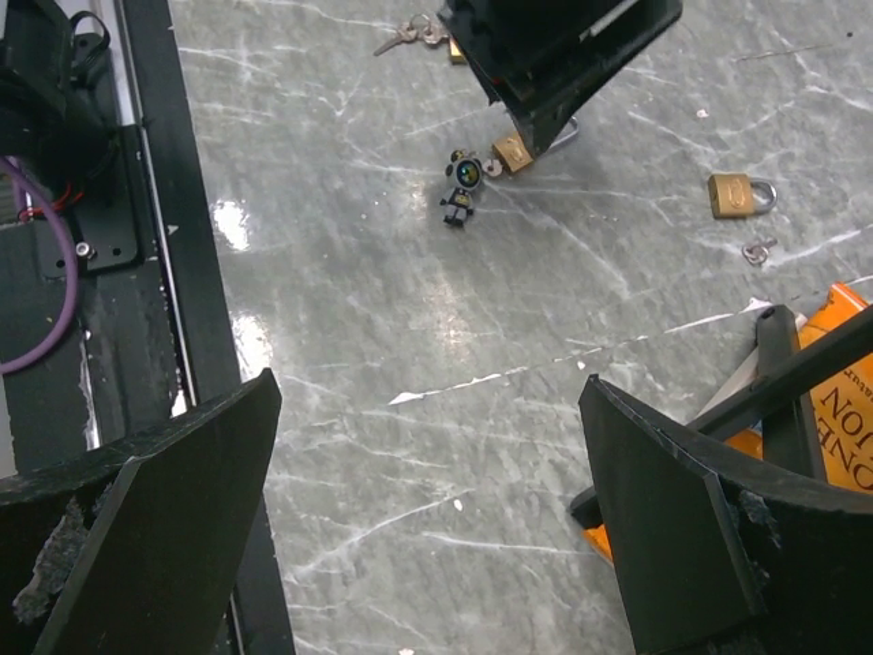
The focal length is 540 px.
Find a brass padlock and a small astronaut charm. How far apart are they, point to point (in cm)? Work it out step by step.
Brass padlock: pixel (731, 197), depth ≈ 44.9 cm
Small astronaut charm: pixel (465, 169), depth ≈ 42.3 cm
Offset in the image plane ≈ 22.6 cm
Depth offset = 44.9 - 42.3 = 2.6 cm
Straight-line distance = √(offset in the image plane² + depth offset²) = √(22.6² + 2.6²) = 22.7 cm
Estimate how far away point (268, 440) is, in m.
0.14
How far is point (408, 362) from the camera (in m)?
0.41
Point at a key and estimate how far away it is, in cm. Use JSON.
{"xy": [407, 33], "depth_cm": 46.3}
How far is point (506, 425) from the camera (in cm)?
40.8
